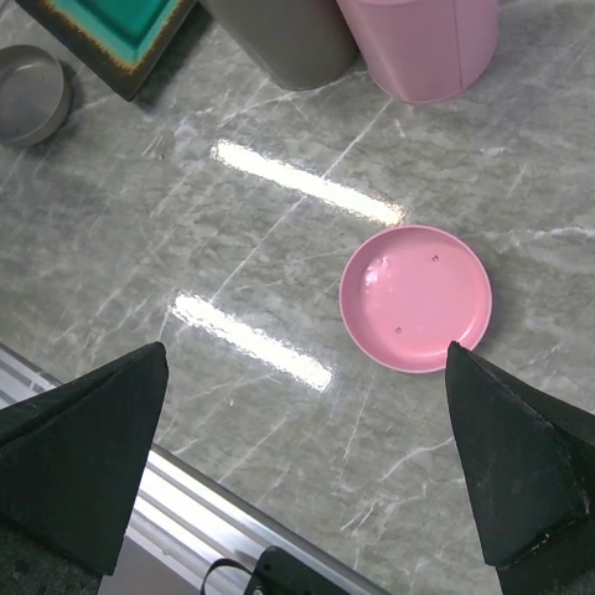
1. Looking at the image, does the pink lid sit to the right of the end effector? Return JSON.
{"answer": true}
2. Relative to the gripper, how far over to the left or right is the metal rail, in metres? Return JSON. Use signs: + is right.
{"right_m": -0.081}
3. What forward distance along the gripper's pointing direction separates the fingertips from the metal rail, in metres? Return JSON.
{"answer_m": 0.051}
